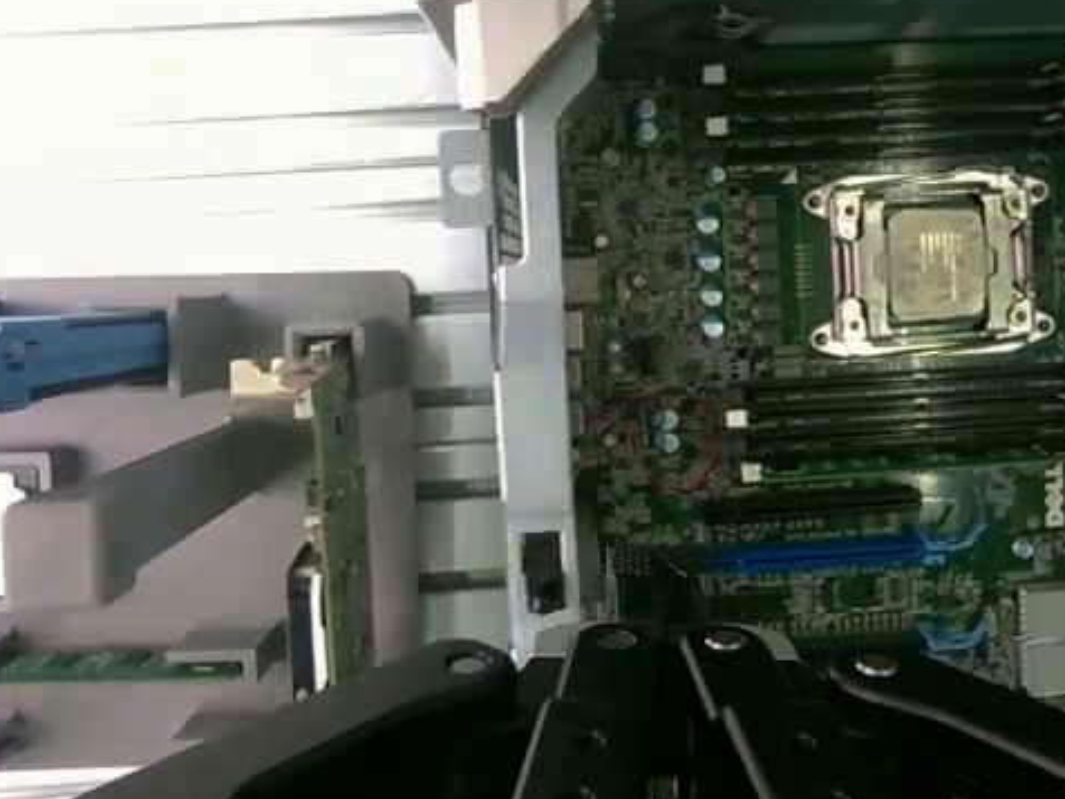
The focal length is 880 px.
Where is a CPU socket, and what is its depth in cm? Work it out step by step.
Position in the image: (931, 251)
Edge pixels: (833, 267), (1032, 259)
Apparent size = √((1032 − 833)² + (267 − 259)²) = 199 px
Actual size ≈ 8.2 cm
Depth = focal length × actual size ÷ apparent size = 880 × 8.2 ÷ 199 = 36.3 cm
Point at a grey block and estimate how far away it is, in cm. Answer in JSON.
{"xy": [81, 542], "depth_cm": 22.9}
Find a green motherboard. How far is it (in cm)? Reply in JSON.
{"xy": [875, 280], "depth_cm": 35.6}
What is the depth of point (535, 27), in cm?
20.8
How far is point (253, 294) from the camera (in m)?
0.369
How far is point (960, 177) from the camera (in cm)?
35.9
